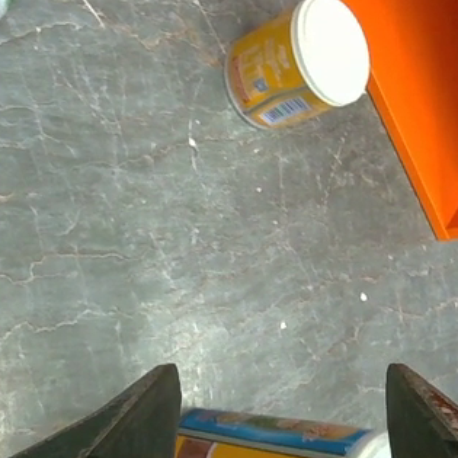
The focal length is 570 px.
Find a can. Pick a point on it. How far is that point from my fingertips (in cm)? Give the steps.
Where the fingertips would meet: pixel (280, 375), depth ≈ 14.9 cm
Can: pixel (301, 66), depth ≈ 33.4 cm
Ahead = object depth - fingertip depth = 33.4 - 14.9 = 18.5 cm
Right of the fingertips ≈ 1.0 cm
Down from the fingertips ≈ -15.8 cm
Straight-line distance = sqrt(ahead^2 + right^2 + down^2) = sqrt(18.5^2 + 1.0^2 + (-15.8)^2) = 24.3 cm
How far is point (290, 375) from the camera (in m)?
0.408
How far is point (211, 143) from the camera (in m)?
0.368
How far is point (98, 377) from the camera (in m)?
0.304
